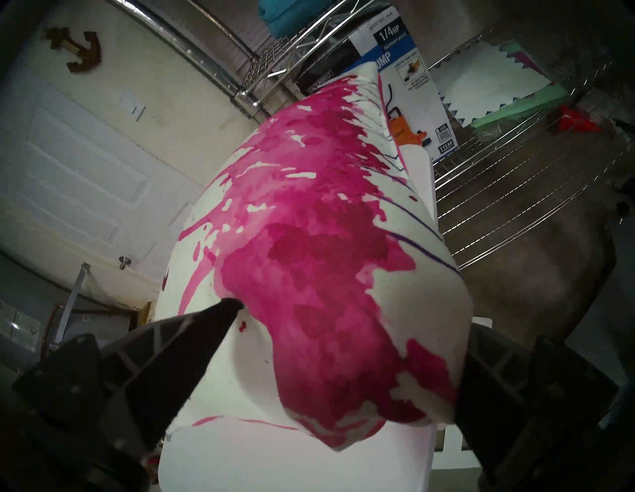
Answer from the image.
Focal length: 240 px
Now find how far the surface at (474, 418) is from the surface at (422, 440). 15.8 centimeters
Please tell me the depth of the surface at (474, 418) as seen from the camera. 6.1 centimeters
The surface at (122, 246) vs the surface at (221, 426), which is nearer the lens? the surface at (221, 426)
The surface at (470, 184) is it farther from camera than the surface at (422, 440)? yes
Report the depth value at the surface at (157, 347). 6.9 centimeters
